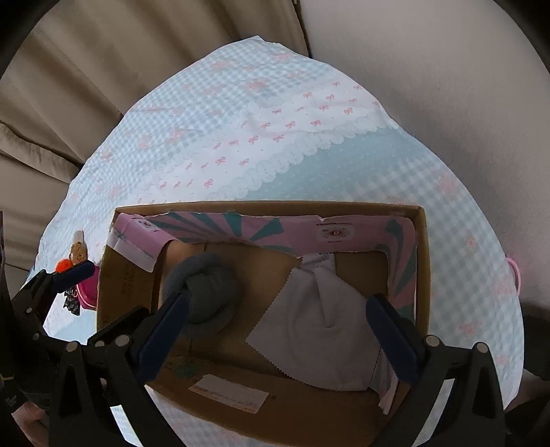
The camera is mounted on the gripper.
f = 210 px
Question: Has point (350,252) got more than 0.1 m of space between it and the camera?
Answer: yes

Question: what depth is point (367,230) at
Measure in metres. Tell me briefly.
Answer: The z-distance from the camera to point (367,230) is 0.145 m.

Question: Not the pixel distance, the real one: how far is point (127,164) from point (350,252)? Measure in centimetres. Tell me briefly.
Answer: Point (127,164) and point (350,252) sit about 50.1 cm from each other.

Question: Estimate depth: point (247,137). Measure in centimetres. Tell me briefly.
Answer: From where the picture was taken, point (247,137) is about 29.6 cm away.

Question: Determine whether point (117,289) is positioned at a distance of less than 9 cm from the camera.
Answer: no

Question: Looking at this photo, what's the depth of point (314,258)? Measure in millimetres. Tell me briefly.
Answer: Point (314,258) is at a depth of 203 mm.

